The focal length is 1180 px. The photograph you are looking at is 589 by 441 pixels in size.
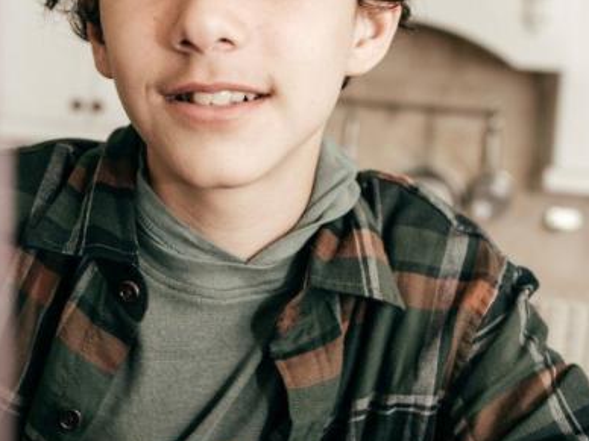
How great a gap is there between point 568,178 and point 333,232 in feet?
8.60

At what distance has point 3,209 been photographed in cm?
22

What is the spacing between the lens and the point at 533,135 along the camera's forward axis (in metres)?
3.65

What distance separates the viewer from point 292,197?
960 millimetres

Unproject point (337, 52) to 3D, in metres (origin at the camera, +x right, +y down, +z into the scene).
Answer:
(0.03, -0.14, 0.96)

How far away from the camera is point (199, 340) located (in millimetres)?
928

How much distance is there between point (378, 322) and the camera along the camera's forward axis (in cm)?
92

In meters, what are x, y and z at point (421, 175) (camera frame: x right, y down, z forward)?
(0.38, -0.14, 3.58)

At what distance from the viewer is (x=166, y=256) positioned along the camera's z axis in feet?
3.06

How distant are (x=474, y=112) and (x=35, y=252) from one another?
2.84 m

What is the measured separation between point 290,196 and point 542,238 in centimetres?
280

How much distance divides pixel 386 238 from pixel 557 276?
2.79m

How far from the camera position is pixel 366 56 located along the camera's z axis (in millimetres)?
1105

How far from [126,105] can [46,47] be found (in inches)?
103

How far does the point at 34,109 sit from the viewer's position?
340 centimetres

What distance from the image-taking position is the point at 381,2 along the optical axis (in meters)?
1.12

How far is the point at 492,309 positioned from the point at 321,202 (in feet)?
0.52

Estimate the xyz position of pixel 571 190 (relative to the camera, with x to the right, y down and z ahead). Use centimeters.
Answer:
(81, -9, 353)
